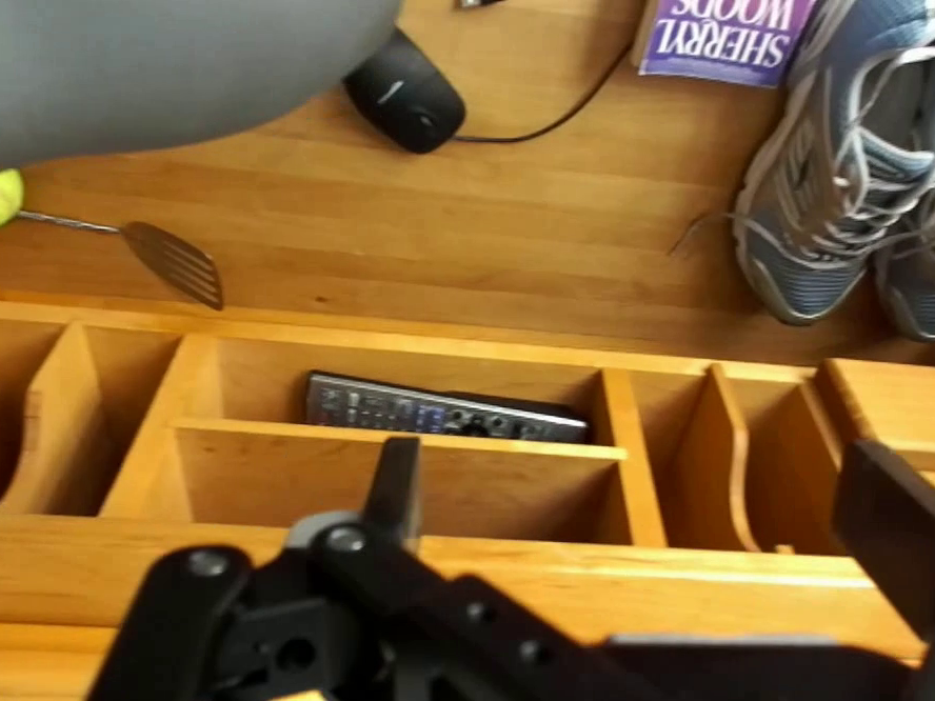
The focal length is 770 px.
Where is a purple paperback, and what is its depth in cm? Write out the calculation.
Location: (724, 40)
Endpoints: (639, 43), (797, 43)
Apparent size = 797 - 639 = 158 px
True size ≈ 10.7 cm
Distance = focal length · true size / apparent size = 770 · 10.7 / 158 = 52.1 cm
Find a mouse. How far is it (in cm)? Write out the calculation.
Location: (402, 93)
Endpoints: (378, 127), (437, 69)
Apparent size = √((437 - 378)² + (127 - 69)²) = 83 px
True size ≈ 5.7 cm
Distance = focal length · true size / apparent size = 770 · 5.7 / 83 = 52.9 cm
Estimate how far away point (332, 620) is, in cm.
11.3
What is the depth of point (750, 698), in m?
0.09
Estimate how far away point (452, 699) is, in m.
0.10
